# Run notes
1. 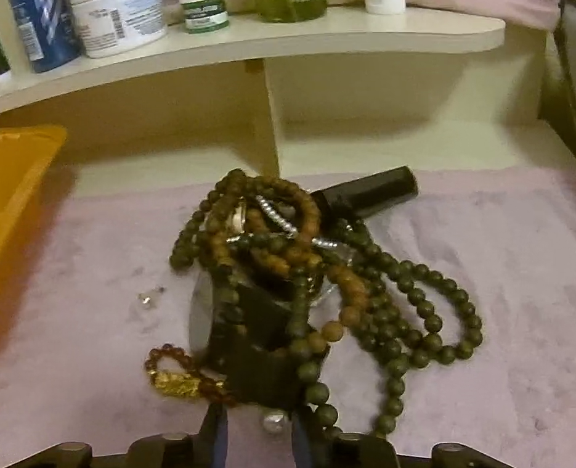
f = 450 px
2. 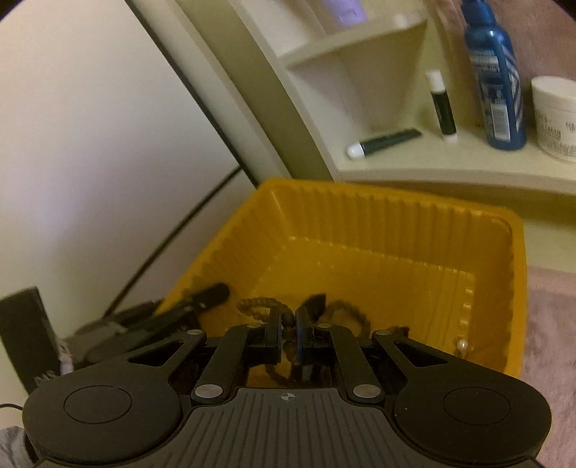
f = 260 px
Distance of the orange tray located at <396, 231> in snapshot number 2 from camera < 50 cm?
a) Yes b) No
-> a) Yes
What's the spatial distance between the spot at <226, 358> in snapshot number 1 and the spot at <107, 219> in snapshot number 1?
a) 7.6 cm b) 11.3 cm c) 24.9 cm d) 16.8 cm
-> d) 16.8 cm
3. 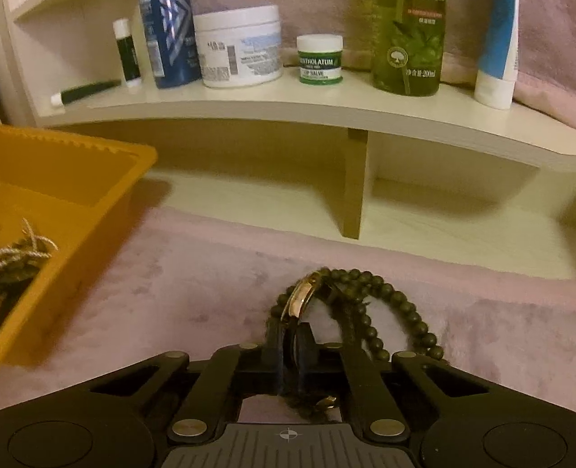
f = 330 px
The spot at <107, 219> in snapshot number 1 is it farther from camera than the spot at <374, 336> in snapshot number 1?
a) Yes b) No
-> a) Yes
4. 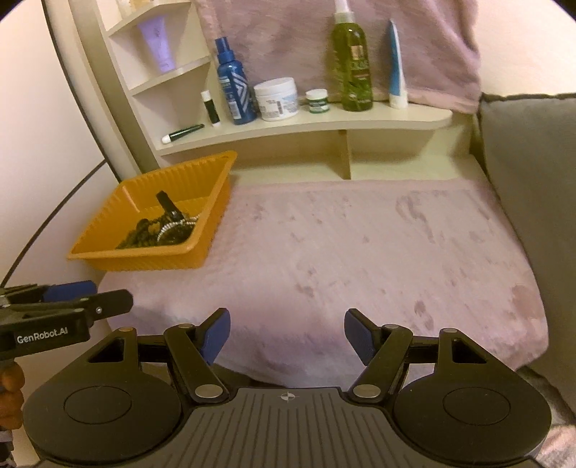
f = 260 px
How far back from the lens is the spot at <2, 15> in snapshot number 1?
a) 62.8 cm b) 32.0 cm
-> b) 32.0 cm
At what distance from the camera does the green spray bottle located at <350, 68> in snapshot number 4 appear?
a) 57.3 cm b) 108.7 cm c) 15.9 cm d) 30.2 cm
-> d) 30.2 cm
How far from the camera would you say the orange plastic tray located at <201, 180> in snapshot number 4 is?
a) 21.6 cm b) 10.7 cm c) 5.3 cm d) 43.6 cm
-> d) 43.6 cm
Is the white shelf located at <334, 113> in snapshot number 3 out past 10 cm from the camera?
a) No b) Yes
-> b) Yes
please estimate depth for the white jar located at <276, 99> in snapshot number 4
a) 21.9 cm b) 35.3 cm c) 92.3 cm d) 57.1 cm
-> b) 35.3 cm
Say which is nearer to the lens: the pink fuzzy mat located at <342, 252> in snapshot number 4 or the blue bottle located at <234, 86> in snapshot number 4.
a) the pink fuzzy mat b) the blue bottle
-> a) the pink fuzzy mat
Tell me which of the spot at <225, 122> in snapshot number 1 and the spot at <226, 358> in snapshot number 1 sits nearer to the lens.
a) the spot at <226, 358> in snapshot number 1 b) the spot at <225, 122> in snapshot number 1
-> a) the spot at <226, 358> in snapshot number 1
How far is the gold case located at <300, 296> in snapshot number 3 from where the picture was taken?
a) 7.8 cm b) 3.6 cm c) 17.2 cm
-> c) 17.2 cm
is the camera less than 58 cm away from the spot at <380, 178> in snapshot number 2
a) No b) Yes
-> b) Yes
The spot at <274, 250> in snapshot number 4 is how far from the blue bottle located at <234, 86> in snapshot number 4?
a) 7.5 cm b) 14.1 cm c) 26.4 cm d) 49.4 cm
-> c) 26.4 cm
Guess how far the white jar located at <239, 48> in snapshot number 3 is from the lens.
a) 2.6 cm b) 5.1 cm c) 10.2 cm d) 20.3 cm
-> d) 20.3 cm
